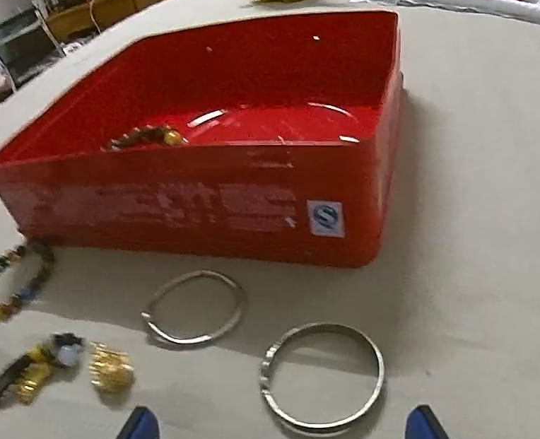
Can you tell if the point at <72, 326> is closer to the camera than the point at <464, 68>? yes
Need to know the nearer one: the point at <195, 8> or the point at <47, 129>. Of the two, the point at <195, 8> and the point at <47, 129>, the one nearest the camera is the point at <47, 129>.
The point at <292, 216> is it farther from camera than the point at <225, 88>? no
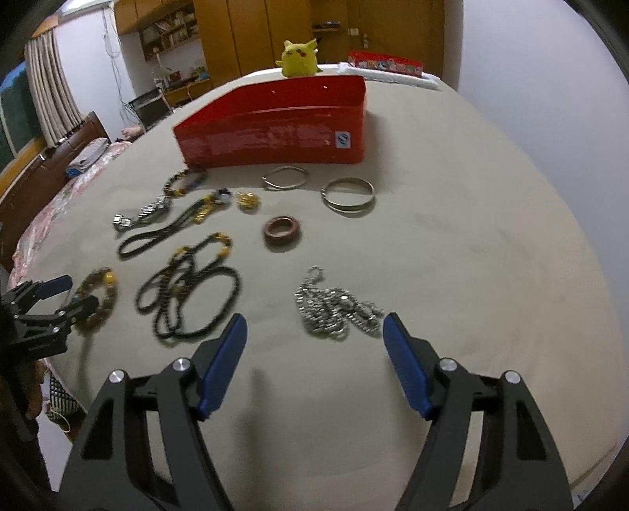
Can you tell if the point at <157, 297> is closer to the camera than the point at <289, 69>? yes
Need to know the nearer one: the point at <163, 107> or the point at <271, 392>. Of the two, the point at <163, 107> and the point at <271, 392>, the one nearest the camera is the point at <271, 392>.
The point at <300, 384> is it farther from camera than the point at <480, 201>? no
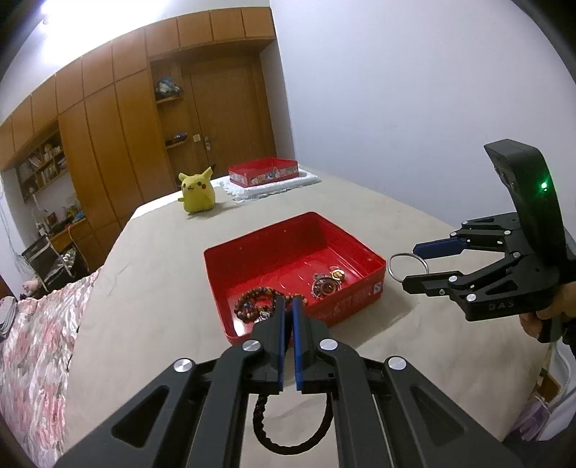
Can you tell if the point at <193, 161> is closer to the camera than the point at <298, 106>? no
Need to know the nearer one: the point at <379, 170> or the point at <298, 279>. Of the two, the point at <379, 170> and the point at <298, 279>, the one nearest the camera is the point at <298, 279>.
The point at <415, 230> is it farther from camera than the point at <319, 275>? yes
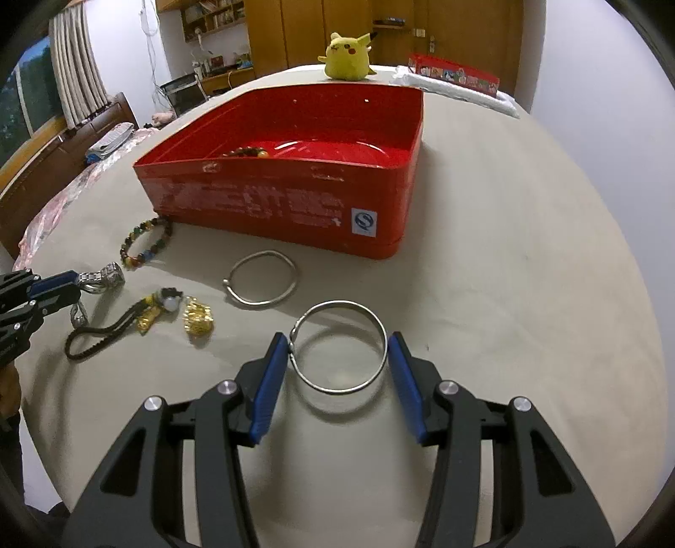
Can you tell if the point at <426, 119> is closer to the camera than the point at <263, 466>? no
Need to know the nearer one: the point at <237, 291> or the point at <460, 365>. Of the two, the point at <237, 291> and the point at <460, 365>, the one nearest the camera is the point at <460, 365>.
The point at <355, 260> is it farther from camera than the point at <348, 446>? yes
